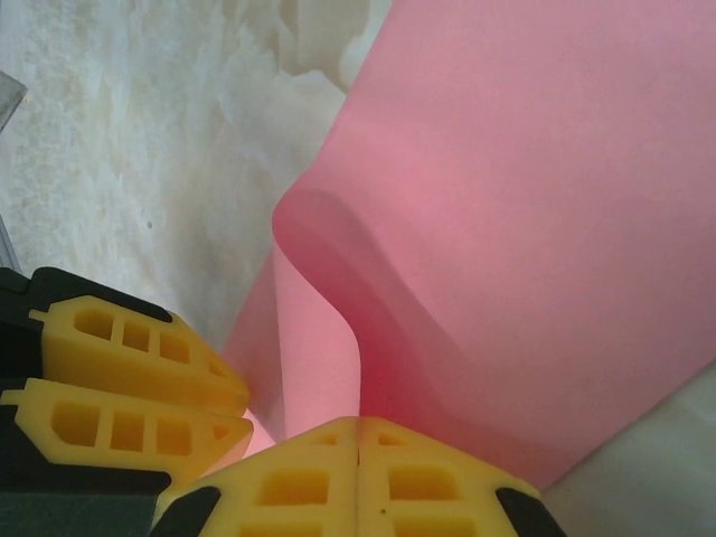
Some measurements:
Camera distance of the surface at column 489, row 48? Use centimetres. A rough figure will do. Just the number. 9
Determine whether the surface at column 600, row 436 is located at a distance greater than 3 cm from the camera. Yes
Which is the more faraway one, the surface at column 483, row 335 or the surface at column 658, row 318? surface at column 483, row 335
Find the distance between the surface at column 361, row 477 and the camera. Use centimetres. A rough figure will do. Just the number. 7
